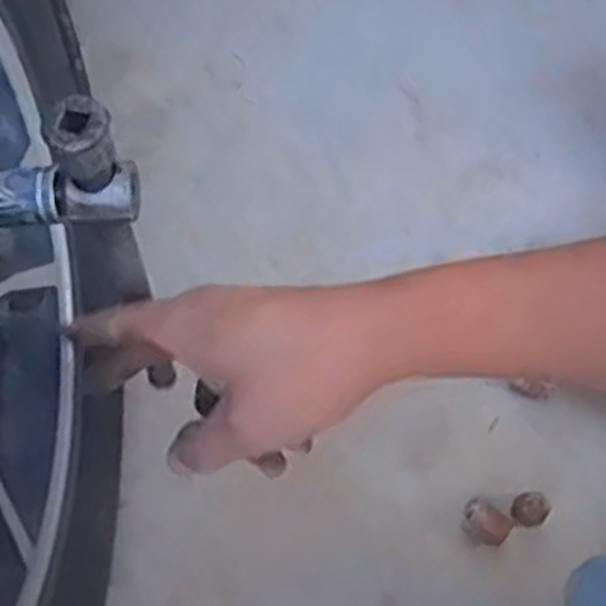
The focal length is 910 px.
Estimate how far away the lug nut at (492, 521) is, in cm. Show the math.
Opposite edges: (464, 507), (507, 538)
Physical span ~ 3.5 cm
Span in the image = sqrt((507 - 464)**2 + (538 - 507)**2) = 53 px
Depth = focal length * physical span / span in the image = 910 * 3.5 / 53 = 60.1 cm
